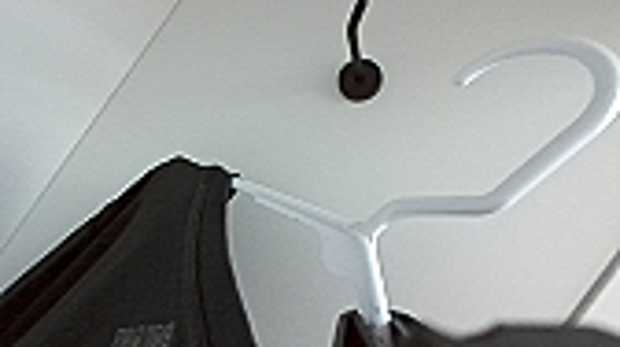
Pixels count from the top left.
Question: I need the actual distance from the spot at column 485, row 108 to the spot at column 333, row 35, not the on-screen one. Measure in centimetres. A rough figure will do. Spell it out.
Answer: sixteen centimetres

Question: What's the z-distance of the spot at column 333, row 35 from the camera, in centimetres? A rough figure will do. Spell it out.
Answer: thirty-four centimetres

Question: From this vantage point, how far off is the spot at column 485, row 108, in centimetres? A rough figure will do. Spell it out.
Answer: thirty centimetres

